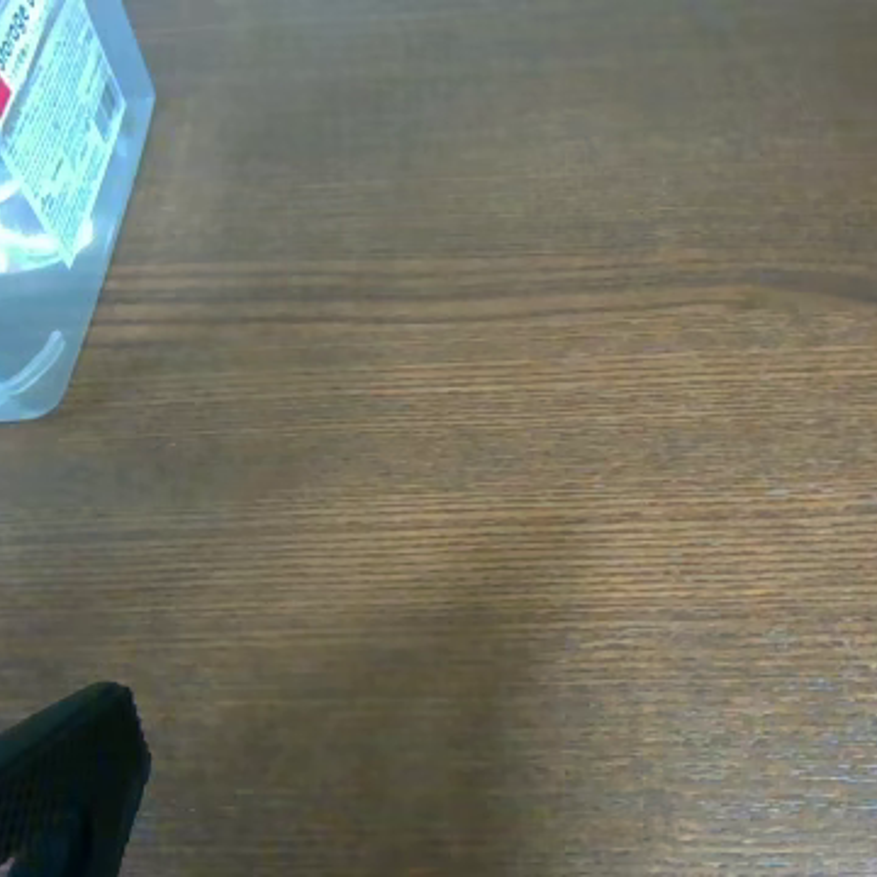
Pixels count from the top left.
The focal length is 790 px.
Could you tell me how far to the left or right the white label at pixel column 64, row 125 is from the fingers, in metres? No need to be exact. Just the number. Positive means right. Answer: -0.14
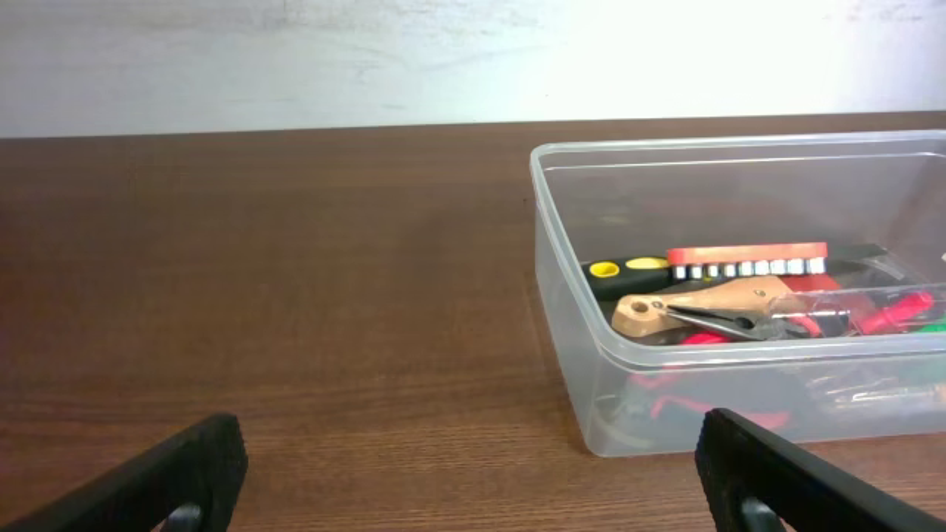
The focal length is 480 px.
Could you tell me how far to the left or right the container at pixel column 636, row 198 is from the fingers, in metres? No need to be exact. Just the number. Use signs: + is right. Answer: 0.12
